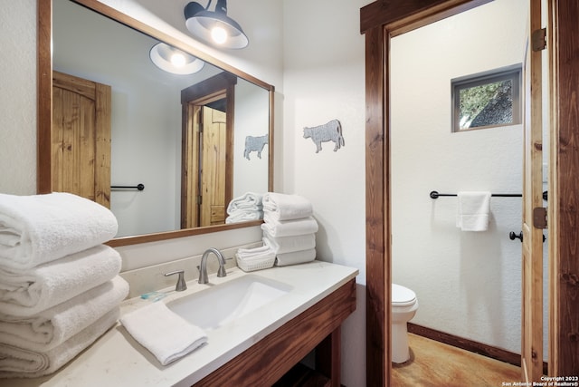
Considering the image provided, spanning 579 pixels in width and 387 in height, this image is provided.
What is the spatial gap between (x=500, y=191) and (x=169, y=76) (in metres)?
2.10

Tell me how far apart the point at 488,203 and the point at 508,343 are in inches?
37.5

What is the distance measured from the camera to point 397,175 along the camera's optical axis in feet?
6.73

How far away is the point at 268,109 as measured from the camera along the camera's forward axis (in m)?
1.46

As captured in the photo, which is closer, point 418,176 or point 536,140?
point 536,140

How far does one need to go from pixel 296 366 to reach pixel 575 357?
42.6 inches

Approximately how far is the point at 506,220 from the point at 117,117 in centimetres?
227

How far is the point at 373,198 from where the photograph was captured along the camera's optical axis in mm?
1211

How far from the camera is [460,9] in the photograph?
41.4 inches

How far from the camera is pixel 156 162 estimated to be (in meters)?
1.00

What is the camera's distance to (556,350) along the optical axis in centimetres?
82

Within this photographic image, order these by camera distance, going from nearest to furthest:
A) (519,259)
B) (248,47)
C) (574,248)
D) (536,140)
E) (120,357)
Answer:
(120,357) < (574,248) < (536,140) < (248,47) < (519,259)

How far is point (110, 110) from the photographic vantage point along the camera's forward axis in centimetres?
87

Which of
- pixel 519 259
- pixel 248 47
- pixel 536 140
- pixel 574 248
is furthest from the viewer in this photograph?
pixel 519 259

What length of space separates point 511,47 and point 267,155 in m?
1.80

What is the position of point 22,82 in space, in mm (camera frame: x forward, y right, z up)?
(683, -750, 312)

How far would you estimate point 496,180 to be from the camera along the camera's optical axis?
1676 millimetres

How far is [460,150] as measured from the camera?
5.89 ft

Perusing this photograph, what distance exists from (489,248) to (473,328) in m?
0.59

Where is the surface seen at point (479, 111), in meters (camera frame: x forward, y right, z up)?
(1.80, 1.41, 0.61)

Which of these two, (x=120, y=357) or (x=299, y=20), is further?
(x=299, y=20)

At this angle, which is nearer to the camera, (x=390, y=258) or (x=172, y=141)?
(x=172, y=141)

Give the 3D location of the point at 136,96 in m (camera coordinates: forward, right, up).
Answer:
(0.93, -0.59, 0.37)
